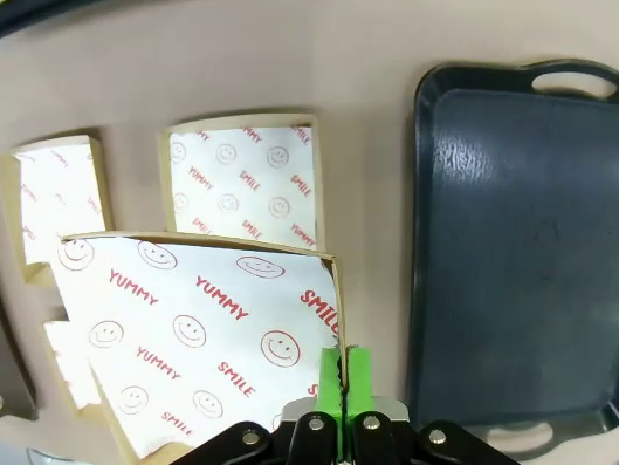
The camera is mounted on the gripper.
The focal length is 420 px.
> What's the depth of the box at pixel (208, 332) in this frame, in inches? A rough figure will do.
around 6in
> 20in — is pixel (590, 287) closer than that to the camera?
yes
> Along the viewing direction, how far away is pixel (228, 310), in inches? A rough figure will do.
around 6in
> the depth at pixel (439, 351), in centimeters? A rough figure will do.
around 39cm
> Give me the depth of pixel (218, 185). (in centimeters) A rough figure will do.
around 36cm
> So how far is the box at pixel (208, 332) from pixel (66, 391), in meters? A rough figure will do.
around 0.47m
